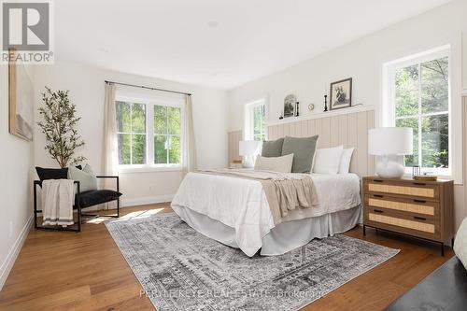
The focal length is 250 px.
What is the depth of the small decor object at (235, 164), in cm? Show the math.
Endpoints: (229, 164), (242, 164)
Actual size ≈ 26.4 cm
Apparent size = 242 - 229 = 13 px
Depth = focal length · actual size / apparent size = 250 · 26.4 / 13 = 507.7 cm
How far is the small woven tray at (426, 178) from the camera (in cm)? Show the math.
Endpoints: (413, 178), (437, 178)
Actual size ≈ 24.0 cm
Apparent size = 437 - 413 = 24 px
Depth = focal length · actual size / apparent size = 250 · 24.0 / 24 = 250.0 cm
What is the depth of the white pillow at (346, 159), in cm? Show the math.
Endpoints: (349, 148), (343, 173)
Actual size ≈ 35.8 cm
Apparent size = √((349 - 343)² + (173 - 148)²) = 26 px
Depth = focal length · actual size / apparent size = 250 · 35.8 / 26 = 344.2 cm
